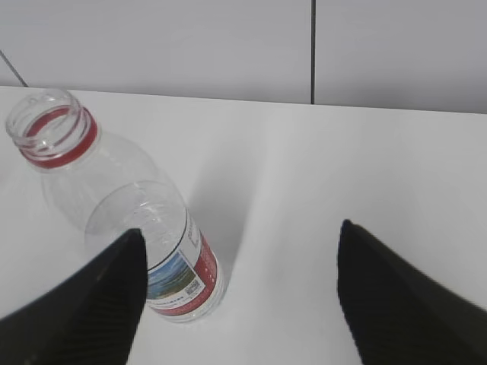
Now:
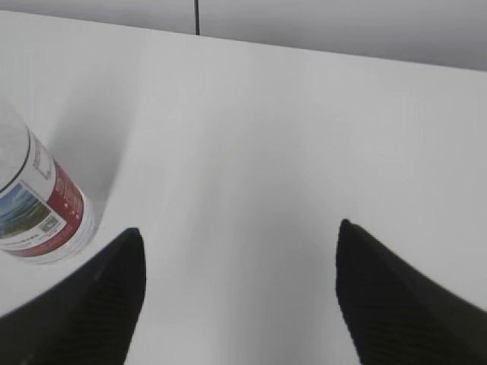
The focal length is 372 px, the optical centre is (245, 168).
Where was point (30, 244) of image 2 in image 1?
[175, 305]
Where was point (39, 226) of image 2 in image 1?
[185, 289]
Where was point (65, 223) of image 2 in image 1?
[204, 286]
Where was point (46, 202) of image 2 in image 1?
[193, 268]
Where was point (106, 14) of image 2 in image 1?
[232, 92]
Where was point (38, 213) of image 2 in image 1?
[186, 277]
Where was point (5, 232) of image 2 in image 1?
[160, 294]
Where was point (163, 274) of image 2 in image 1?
[288, 344]
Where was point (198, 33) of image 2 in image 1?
[313, 102]
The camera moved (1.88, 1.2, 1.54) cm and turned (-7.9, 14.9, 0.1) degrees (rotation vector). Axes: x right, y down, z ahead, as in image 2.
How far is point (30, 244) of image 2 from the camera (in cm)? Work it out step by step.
In image 1: (175, 305)
Lens distortion: small
Corrected for the turn = (175, 305) rotated by (7.9, -14.9, -0.1) degrees = (73, 258)
Shift in x = 73 - 30 = 43 px
Pixels from centre = 73 - 245 = -172 px
Depth = (focal length * move right - pixels from centre * move ahead) / shift = (372 * 1.88 - (-172) * 1.54) / 43 = (699.36 - (-264.88)) / 43 = 964.24 / 43 = 22.4 cm
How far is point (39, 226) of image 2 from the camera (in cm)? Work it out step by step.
In image 1: (185, 289)
Lens distortion: small
Corrected for the turn = (185, 289) rotated by (7.9, -14.9, -0.1) degrees = (83, 242)
Shift in x = 83 - 39 = 44 px
Pixels from centre = 83 - 245 = -162 px
Depth = (focal length * move right - pixels from centre * move ahead) / shift = (372 * 1.88 - (-162) * 1.54) / 44 = (699.36 - (-249.48)) / 44 = 948.84 / 44 = 21.6 cm
